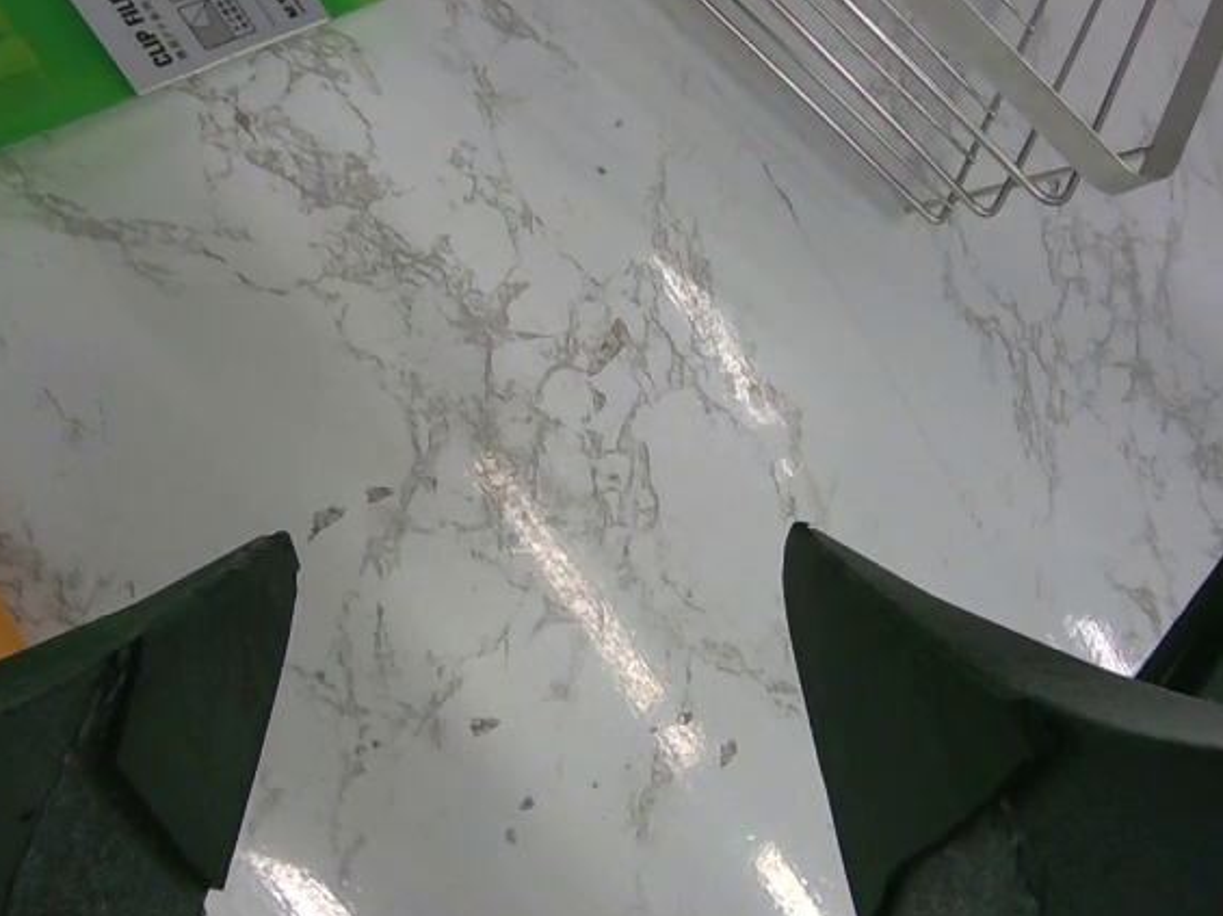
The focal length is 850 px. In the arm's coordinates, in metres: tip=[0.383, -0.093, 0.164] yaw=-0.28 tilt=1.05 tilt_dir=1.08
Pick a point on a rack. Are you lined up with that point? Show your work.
Rack: pixel (962, 50)
Going straight down, the gripper lands at: (390, 553)
Error right in the image ≈ 0.168 m
Error up in the image ≈ 0.163 m
Image right, in the arm's axes = (cos(yaw), sin(yaw)) = (cos(-0.28), sin(-0.28)) = (0.961, -0.276)
Image up, in the arm's axes = (-sin(yaw), cos(yaw)) = (0.276, 0.961)
Move = error right · image right + error up · image up = 0.168 · (0.961, -0.276) + 0.163 · (0.276, 0.961) = (0.206, 0.110) m
New position = tip + move = (0.383, -0.093) + (0.206, 0.110) = (0.589, 0.017) m
Distance to move = √(0.206² + 0.110²) = 0.234 m
Lined up (within 0.02 m)? 0.234 ≥ 0.02, so no
